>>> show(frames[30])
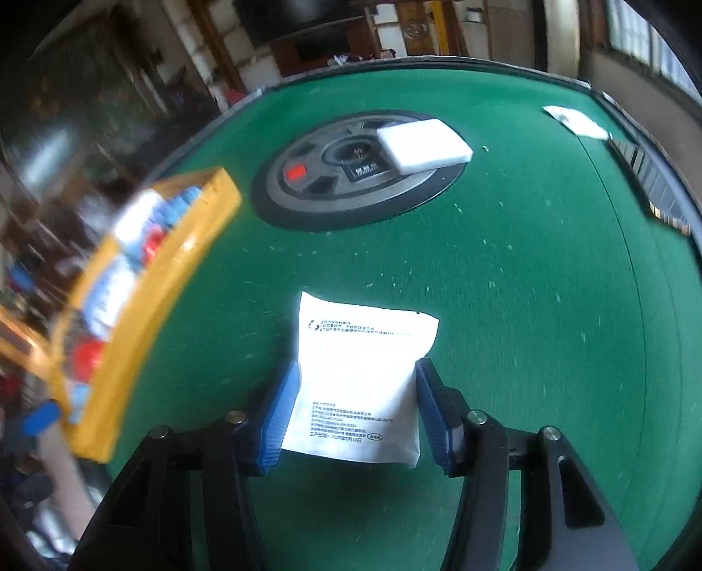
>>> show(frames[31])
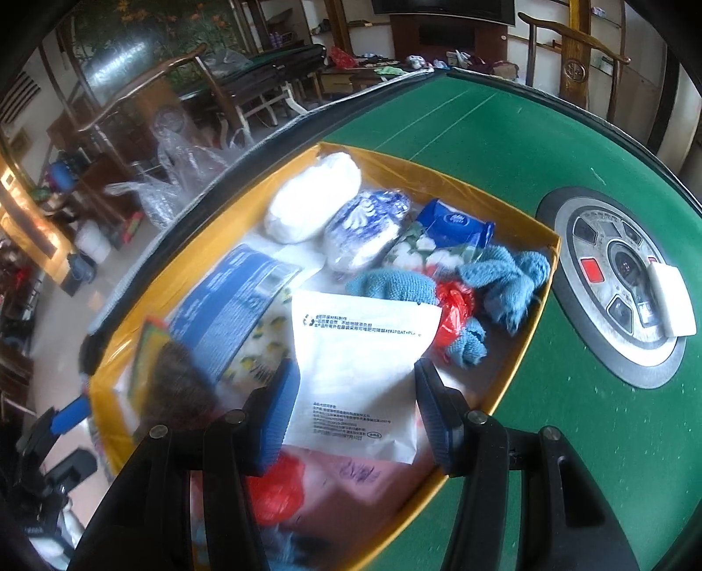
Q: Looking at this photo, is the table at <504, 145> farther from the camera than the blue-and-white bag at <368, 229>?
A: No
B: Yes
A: B: Yes
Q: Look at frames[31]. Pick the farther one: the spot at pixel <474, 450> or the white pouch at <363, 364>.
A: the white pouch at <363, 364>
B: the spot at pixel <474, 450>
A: A: the white pouch at <363, 364>
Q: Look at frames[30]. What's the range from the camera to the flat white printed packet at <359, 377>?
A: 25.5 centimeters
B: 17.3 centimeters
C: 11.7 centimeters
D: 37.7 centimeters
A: C: 11.7 centimeters
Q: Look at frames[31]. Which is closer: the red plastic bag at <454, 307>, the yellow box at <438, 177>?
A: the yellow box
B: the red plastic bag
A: B: the red plastic bag
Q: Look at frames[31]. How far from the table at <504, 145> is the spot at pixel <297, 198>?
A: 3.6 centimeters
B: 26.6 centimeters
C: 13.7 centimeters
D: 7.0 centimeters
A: B: 26.6 centimeters
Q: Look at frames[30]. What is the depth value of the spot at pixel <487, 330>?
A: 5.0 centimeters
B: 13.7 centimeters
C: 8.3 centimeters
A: B: 13.7 centimeters
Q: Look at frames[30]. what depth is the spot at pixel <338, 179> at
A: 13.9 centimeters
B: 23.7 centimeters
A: B: 23.7 centimeters
